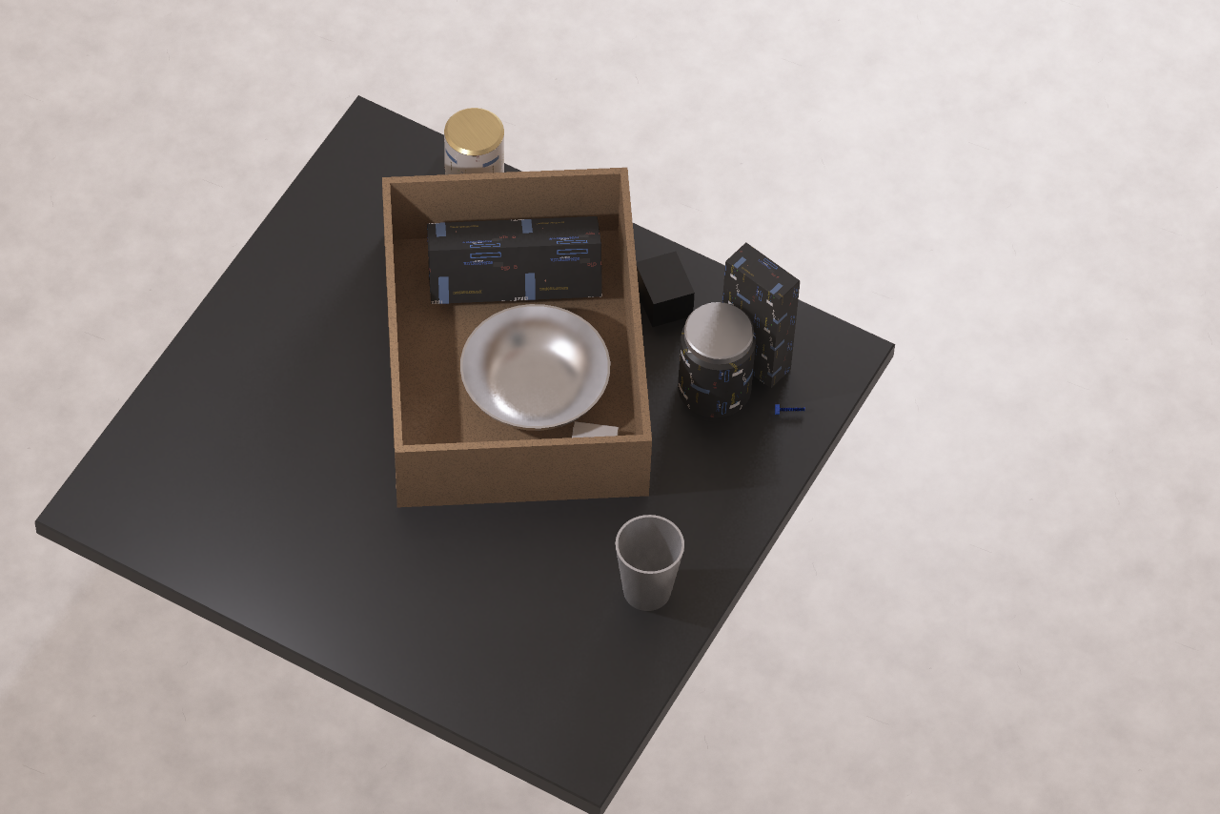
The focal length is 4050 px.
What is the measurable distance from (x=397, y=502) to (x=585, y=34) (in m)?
1.70

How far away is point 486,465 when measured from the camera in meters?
4.75

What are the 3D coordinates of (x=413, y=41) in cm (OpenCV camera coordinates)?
(-30.7, -57.0, 631.6)

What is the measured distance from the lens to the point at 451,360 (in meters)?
4.92

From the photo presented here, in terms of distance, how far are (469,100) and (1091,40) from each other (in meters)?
0.98

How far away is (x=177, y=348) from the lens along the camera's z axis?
4.93m

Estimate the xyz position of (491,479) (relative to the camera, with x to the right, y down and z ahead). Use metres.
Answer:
(-0.140, 0.086, 4.772)

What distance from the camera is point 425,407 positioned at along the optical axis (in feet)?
16.03

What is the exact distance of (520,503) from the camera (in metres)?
4.82

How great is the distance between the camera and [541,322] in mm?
4921

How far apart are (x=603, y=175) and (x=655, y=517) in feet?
1.60

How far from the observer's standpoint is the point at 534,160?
619.2cm

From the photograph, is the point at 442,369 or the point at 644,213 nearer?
the point at 442,369

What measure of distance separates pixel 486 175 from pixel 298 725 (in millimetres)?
1049

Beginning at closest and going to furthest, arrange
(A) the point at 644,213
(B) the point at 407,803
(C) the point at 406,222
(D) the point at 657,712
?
(D) the point at 657,712, (C) the point at 406,222, (B) the point at 407,803, (A) the point at 644,213

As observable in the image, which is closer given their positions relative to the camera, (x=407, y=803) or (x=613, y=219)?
(x=613, y=219)

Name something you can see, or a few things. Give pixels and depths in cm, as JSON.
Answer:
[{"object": "jar", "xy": [717, 360], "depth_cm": 478.8}, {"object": "bowl", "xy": [535, 367], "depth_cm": 491.6}]

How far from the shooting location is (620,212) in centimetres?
496.7
